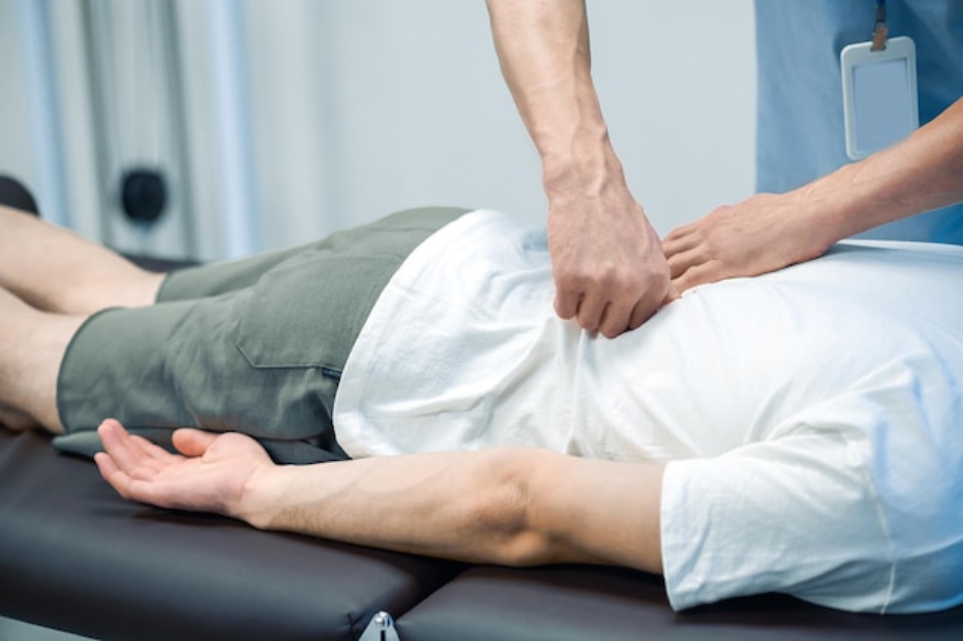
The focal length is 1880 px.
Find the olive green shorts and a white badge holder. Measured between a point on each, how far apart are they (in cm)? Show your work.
Olive green shorts: pixel (239, 343), depth ≈ 177.6 cm
White badge holder: pixel (879, 94), depth ≈ 178.8 cm
Offset across the image ≈ 65.3 cm
Depth offset = 178.8 − 177.6 = 1.2 cm
Straight-line distance = √(offset across the image² + depth offset²) = √(65.3² + 1.2²) = 65.3 cm
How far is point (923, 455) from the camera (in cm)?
146.3
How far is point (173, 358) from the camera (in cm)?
183.6
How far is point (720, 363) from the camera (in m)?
1.567
